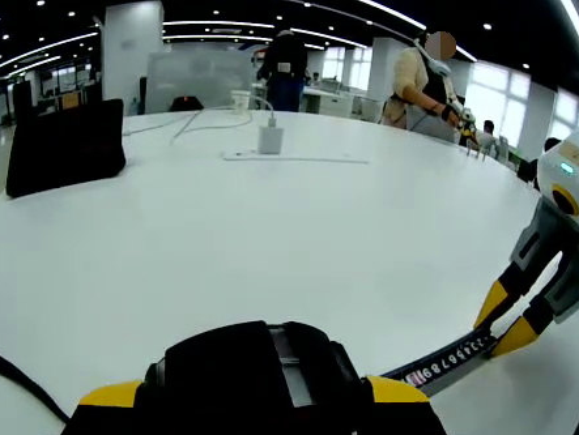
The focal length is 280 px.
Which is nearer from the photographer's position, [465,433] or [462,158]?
[465,433]

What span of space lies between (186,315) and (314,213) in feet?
0.679

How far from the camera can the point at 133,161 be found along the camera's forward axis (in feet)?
1.459

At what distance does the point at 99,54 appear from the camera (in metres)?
3.725

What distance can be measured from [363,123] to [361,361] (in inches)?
47.35

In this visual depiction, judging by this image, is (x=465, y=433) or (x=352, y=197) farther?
(x=352, y=197)

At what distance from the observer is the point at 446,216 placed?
1.382ft

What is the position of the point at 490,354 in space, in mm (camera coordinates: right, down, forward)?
(186, 112, 177)

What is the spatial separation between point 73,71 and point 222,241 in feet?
20.235

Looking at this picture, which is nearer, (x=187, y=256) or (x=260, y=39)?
(x=187, y=256)

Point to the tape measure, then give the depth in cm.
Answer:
(248, 422), 5.8 cm

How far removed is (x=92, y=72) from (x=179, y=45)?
206.2 cm

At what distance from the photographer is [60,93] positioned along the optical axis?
12.242 feet

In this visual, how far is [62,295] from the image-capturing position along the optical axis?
6.62 inches

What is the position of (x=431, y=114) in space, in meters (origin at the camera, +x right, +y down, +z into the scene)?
(0.797, -0.595, 1.326)

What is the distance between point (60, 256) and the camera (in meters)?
0.208

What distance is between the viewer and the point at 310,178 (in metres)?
0.451

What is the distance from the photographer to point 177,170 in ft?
1.369
